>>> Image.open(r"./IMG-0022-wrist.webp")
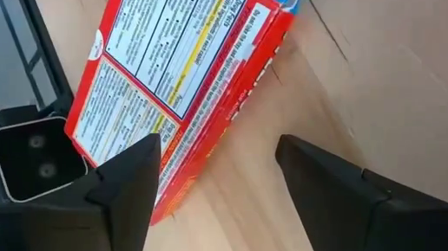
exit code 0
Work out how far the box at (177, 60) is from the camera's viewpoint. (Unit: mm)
It's about 123 millimeters away.
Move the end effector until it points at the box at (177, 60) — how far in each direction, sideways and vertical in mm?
Go 21 millimeters to the left and 30 millimeters up.
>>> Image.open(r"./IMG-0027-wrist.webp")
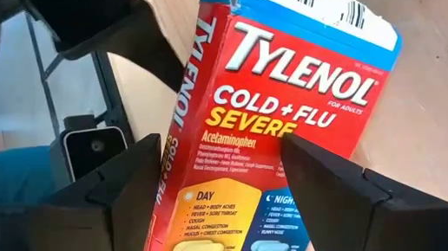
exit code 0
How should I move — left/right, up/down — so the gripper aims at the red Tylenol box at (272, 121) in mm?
Move the gripper 13 millimeters to the right and 18 millimeters up.
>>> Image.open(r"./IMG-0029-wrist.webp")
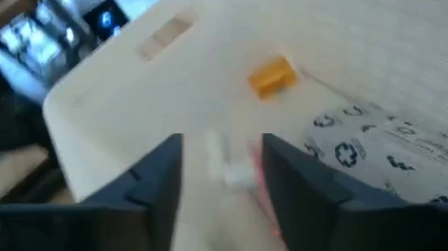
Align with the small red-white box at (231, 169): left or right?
My answer: right.
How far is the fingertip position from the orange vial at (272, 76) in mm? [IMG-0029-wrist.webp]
About 319 millimeters straight-line.
